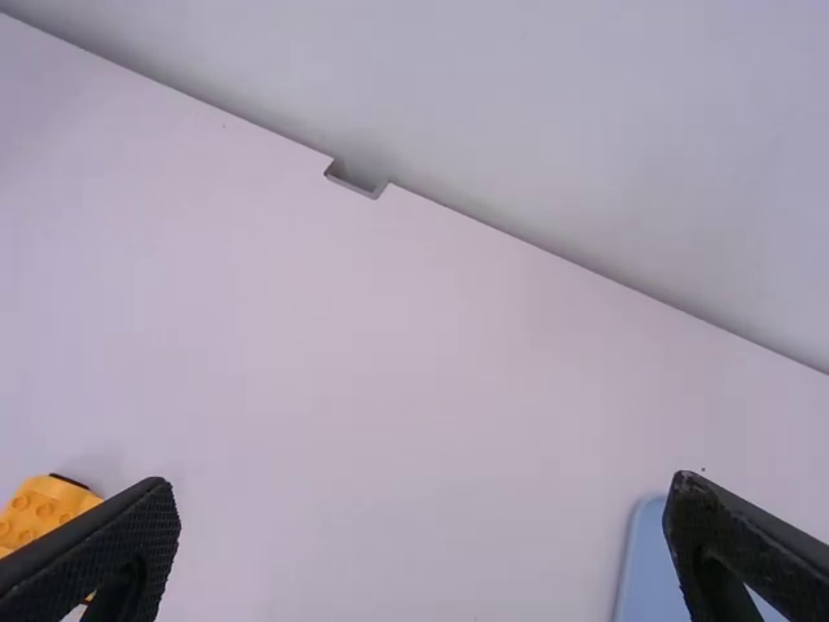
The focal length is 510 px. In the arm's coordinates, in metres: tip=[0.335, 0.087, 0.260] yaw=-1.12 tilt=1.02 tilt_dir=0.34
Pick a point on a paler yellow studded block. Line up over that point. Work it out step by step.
Paler yellow studded block: at (47, 502)
Spot straight below the gripper: (349, 598)
Error right in the picture ≈ -0.197 m
Error up in the picture ≈ 0.051 m
Picture right, in the arm's axes = (cos(yaw), sin(yaw)) = (cos(-1.12), sin(-1.12)) = (0.436, -0.900)
Picture up, in the arm's axes = (-sin(yaw), cos(yaw)) = (0.900, 0.436)
Move = error right × picture right + error up × picture up = -0.197 × (0.436, -0.900) + 0.051 × (0.900, 0.436) = (-0.040, 0.200) m
Target = tip + move = (0.335, 0.087) + (-0.040, 0.200) = (0.295, 0.287) m
Distance to move = √((-0.040)² + 0.200²) = 0.204 m
Lined up already (within 0.02 m)? 0.204 ≥ 0.02, so no
